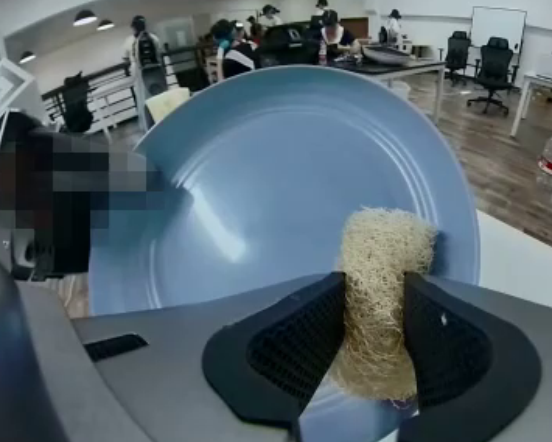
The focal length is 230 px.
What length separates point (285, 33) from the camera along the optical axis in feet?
3.965

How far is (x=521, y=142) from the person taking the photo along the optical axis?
1.471 m

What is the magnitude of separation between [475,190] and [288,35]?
171.9 centimetres

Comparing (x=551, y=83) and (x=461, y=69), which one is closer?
(x=551, y=83)

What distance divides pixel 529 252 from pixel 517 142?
8.526 ft

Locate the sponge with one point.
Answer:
[375, 296]

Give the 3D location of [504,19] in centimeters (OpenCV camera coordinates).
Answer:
(399.3, -376.3, 188.2)

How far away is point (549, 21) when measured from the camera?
117.9 centimetres

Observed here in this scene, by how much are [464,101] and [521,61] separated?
6.929ft

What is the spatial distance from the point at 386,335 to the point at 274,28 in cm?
165.5

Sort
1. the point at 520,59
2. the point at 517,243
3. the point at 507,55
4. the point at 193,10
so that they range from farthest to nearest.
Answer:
1. the point at 193,10
2. the point at 520,59
3. the point at 507,55
4. the point at 517,243

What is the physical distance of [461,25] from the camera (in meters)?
2.781

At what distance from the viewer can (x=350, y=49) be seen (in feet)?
5.398

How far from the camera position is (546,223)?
872 mm

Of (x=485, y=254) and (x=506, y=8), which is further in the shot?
(x=506, y=8)

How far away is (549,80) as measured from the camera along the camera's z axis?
88.5cm

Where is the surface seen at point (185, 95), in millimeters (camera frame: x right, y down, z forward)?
(-550, -656, 1266)

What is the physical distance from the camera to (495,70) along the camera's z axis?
1868 mm
